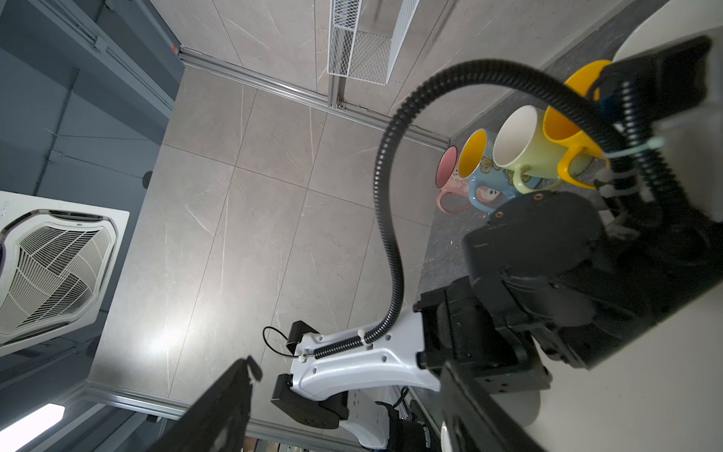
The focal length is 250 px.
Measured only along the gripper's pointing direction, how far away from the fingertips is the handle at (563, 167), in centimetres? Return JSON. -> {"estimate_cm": 23.1}
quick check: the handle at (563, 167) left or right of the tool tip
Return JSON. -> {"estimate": "right"}
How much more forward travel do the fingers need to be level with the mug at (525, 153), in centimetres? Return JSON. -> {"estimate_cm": 28.3}
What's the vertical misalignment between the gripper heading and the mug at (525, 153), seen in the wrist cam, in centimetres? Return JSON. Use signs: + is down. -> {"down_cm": -1.6}
